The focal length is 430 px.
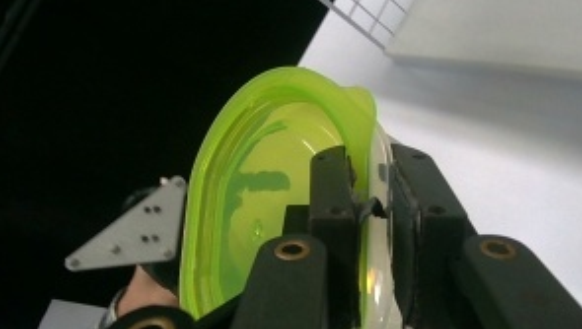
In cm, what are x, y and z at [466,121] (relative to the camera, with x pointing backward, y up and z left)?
(-29.3, 3.1, -12.5)

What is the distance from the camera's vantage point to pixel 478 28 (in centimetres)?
29.8

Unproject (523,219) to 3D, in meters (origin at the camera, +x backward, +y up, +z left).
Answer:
(-0.231, -0.031, -0.132)

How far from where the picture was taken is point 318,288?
65 mm

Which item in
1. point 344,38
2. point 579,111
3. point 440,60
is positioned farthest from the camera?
point 344,38

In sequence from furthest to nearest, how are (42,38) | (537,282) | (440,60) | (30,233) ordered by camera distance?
(30,233) → (42,38) → (440,60) → (537,282)

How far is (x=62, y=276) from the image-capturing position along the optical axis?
3.988ft

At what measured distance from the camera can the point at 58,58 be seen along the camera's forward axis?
103.9 centimetres

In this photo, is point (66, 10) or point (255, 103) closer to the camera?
point (255, 103)

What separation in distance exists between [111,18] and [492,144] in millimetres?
1022

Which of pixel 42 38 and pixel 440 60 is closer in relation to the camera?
pixel 440 60

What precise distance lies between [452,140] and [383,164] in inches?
8.29

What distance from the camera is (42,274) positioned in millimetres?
1192

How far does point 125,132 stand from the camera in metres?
1.16

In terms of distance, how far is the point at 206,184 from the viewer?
7.99 inches

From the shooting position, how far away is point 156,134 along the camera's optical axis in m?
1.19

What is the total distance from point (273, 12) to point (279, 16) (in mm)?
20

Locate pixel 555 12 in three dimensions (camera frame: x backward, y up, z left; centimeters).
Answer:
(-24.9, 9.4, -16.4)

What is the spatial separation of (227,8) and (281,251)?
3.835 ft

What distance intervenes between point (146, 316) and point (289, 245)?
0.083 ft

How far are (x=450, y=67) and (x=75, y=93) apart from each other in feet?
3.27

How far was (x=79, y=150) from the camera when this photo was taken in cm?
112.7

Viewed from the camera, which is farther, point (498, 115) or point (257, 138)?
point (498, 115)
